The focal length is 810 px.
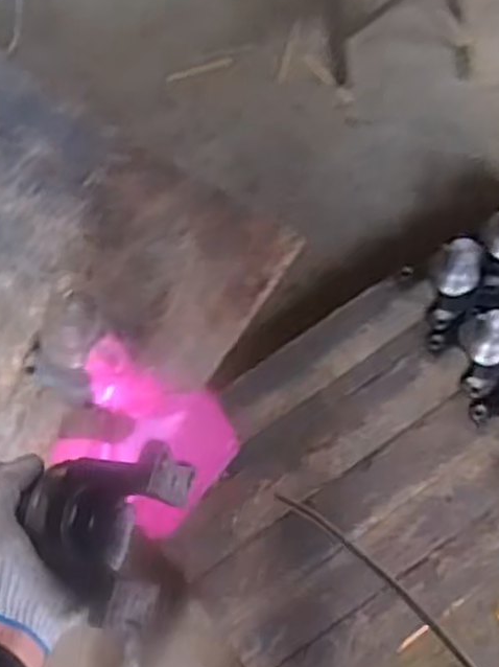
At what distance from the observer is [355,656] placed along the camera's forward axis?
1210mm

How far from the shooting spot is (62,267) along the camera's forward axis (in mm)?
1035

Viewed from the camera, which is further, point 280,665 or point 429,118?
point 429,118

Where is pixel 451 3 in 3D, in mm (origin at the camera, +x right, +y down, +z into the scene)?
(396, -634, 1787)

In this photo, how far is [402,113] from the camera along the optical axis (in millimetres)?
1699

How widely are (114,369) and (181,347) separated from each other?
0.422ft

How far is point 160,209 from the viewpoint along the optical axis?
1078 millimetres

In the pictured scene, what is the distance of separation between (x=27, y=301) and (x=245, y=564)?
1.799 feet

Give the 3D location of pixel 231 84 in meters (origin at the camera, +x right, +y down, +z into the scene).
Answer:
(-0.041, -0.487, 1.755)

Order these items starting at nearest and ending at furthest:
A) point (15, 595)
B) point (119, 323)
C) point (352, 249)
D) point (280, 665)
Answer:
1. point (15, 595)
2. point (119, 323)
3. point (280, 665)
4. point (352, 249)

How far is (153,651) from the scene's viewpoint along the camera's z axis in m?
1.25

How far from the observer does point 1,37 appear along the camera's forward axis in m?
1.74

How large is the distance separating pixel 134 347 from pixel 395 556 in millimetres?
580

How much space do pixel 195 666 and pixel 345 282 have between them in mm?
743

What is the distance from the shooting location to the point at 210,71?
5.732 feet

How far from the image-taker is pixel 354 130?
1720 mm

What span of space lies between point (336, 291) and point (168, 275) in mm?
554

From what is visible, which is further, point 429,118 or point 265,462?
point 429,118

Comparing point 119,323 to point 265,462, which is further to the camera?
point 265,462

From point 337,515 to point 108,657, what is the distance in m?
0.45

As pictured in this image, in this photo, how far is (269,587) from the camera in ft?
4.10

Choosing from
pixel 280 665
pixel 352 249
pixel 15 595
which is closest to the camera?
pixel 15 595

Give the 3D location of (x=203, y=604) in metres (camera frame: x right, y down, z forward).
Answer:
(-0.074, 0.437, 1.247)
